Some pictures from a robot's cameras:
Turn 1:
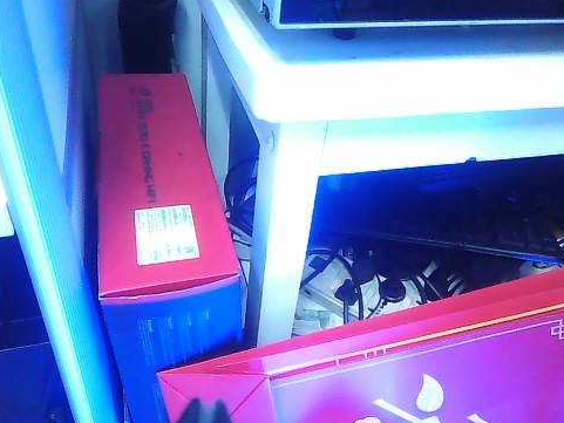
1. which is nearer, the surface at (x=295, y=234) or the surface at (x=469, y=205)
surface at (x=295, y=234)
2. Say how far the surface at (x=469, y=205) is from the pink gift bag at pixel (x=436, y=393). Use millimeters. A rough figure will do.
366
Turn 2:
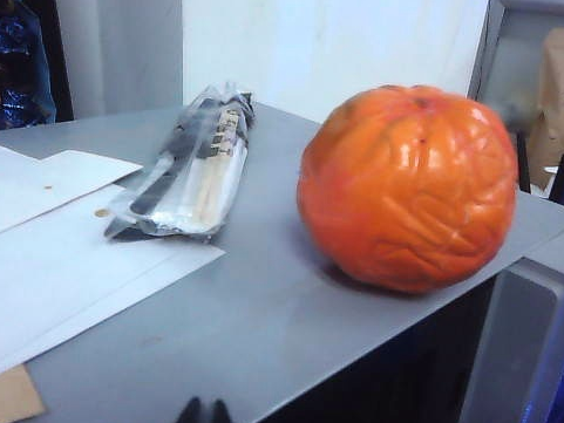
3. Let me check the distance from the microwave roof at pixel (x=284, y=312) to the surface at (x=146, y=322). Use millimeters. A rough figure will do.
47
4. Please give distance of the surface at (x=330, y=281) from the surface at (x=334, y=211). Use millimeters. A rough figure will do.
38
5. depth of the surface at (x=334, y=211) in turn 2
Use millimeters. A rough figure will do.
179
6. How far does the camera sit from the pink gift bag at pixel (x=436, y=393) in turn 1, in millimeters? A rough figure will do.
471
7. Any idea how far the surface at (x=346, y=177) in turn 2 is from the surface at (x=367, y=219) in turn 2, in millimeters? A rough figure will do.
15
